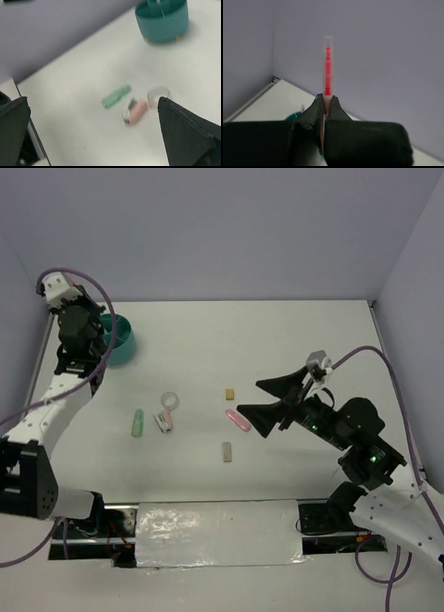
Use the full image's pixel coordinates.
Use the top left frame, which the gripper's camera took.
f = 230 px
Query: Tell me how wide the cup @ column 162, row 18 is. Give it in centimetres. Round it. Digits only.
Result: 14
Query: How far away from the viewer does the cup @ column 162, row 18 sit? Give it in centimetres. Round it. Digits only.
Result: 59
